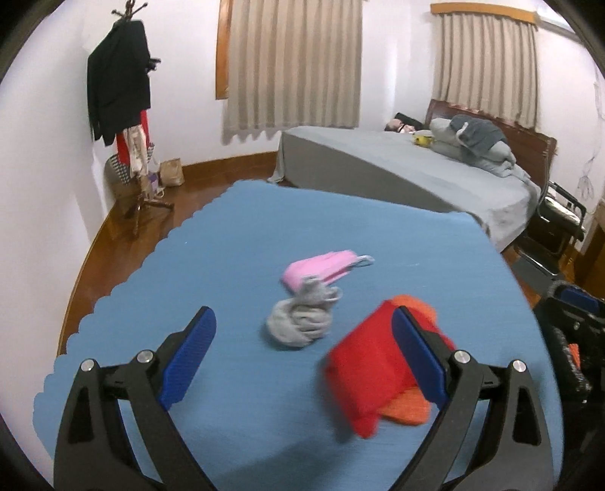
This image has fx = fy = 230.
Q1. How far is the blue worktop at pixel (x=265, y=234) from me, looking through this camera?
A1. Approx. 0.37 m.

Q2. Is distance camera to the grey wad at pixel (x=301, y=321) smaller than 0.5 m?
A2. Yes.

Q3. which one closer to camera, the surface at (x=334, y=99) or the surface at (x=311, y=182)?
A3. The surface at (x=311, y=182).

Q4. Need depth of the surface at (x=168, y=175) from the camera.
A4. Approx. 1.85 m.

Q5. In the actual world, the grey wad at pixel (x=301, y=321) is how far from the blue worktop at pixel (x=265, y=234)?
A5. Approx. 0.20 m.

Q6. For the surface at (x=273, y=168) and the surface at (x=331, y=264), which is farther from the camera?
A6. The surface at (x=273, y=168).

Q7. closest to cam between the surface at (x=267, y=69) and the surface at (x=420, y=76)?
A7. The surface at (x=267, y=69).

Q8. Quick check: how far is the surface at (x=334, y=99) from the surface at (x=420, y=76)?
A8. Approx. 1.47 m.

